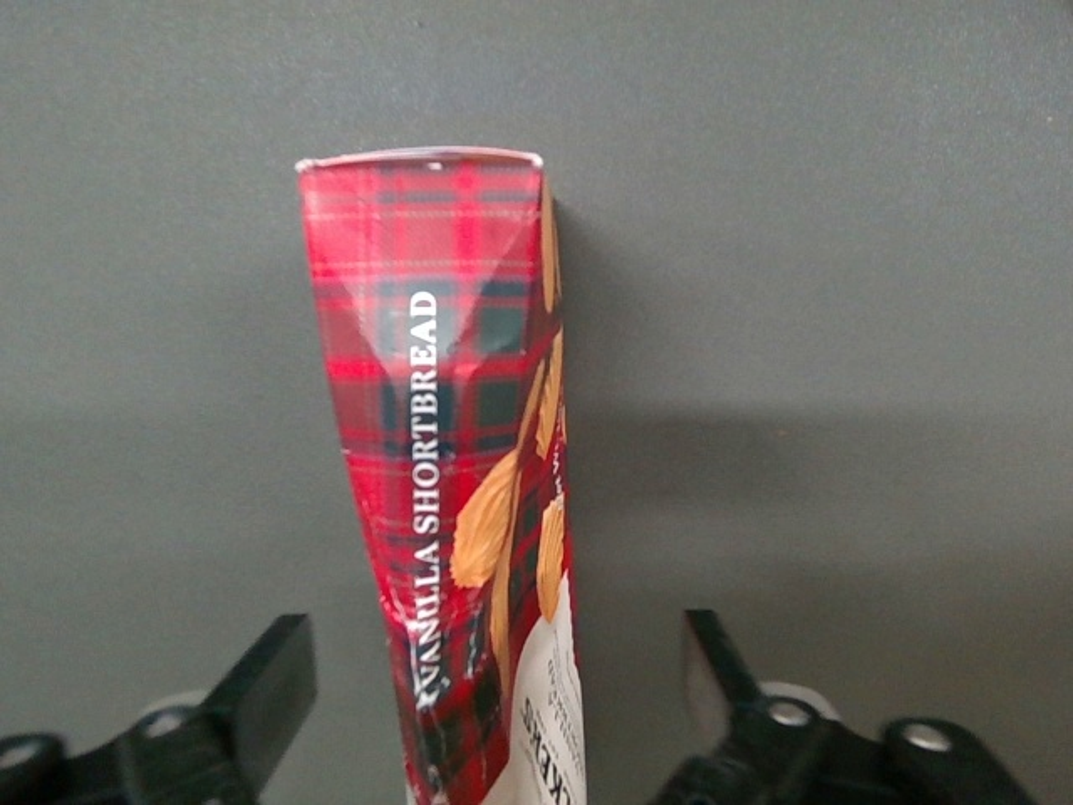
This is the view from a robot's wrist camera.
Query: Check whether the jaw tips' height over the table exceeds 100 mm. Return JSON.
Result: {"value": false}
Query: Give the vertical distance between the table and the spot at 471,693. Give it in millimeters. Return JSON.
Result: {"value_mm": 110}
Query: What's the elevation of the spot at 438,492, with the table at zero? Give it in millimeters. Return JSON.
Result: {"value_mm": 113}
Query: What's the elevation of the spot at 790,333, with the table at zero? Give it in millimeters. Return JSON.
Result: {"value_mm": 0}
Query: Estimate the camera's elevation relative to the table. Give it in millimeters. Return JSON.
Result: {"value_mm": 211}
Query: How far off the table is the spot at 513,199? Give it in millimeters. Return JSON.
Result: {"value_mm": 105}
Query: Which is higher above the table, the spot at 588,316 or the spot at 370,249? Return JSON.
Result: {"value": "spot at 370,249"}
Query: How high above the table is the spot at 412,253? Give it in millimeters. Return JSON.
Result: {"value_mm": 110}
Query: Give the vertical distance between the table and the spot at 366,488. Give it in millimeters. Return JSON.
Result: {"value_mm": 111}
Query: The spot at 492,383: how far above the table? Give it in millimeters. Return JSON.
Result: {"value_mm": 110}
